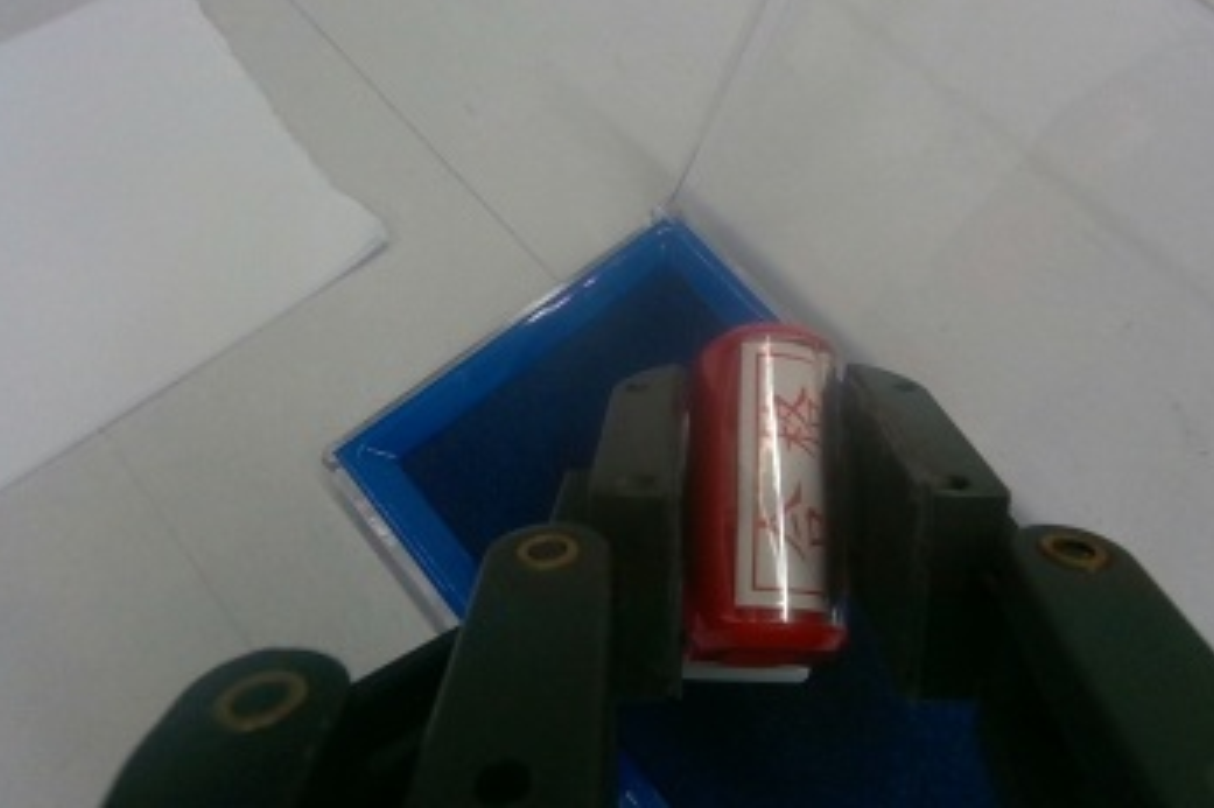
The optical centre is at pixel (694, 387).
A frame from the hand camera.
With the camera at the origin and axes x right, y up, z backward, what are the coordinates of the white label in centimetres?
(1.1, 0.2, -9.5)

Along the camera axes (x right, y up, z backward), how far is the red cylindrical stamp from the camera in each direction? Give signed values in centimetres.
(0.7, -2.2, -8.3)

